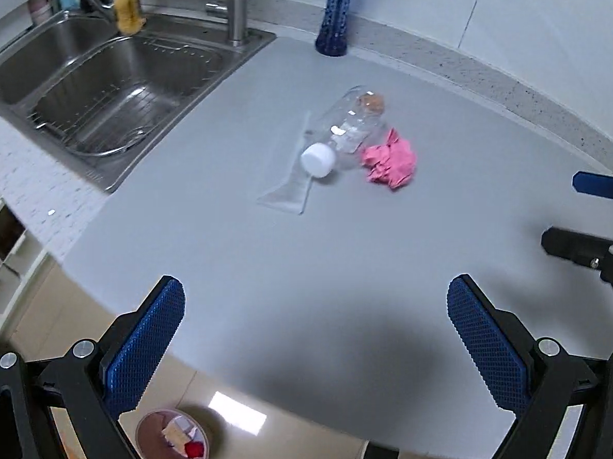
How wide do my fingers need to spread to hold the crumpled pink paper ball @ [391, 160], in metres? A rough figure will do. 0.06 metres
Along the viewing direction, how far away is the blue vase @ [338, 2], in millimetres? 424 millimetres
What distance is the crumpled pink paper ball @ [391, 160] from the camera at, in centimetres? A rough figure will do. 32 centimetres
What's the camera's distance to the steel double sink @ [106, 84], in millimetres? 533 millimetres
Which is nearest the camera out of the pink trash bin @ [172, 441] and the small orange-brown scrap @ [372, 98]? The small orange-brown scrap
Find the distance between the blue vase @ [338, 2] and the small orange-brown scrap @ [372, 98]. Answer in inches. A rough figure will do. 7 inches
